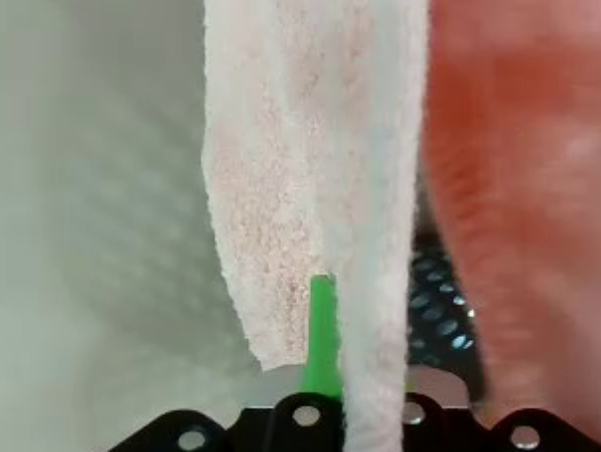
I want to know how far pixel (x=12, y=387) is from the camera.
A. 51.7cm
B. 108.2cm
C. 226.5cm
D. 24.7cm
A.
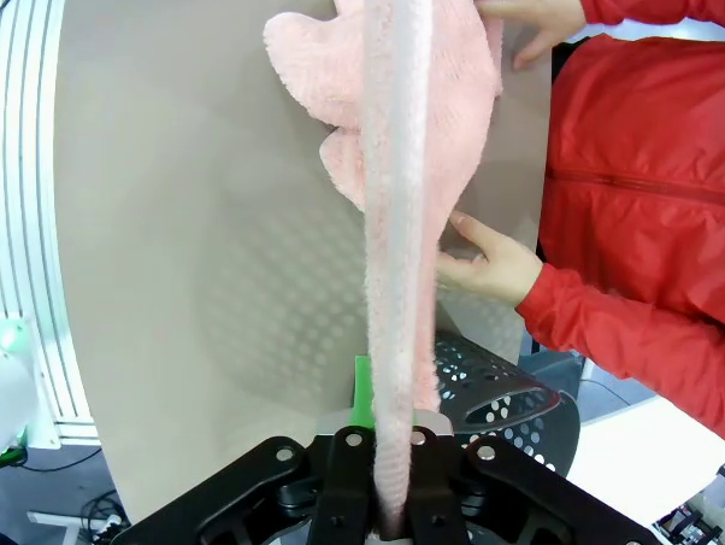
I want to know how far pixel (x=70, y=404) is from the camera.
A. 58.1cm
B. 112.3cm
A.
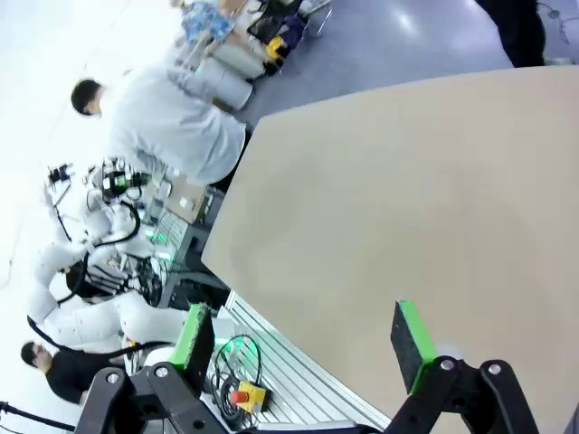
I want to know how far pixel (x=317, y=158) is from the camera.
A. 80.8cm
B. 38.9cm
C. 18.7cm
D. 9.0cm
A.
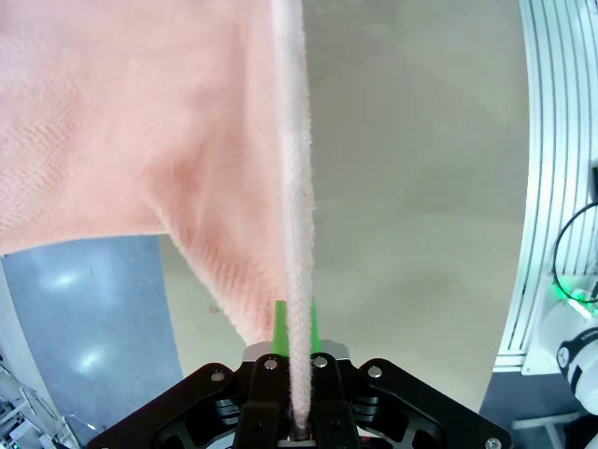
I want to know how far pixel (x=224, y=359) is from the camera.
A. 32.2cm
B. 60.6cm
B.
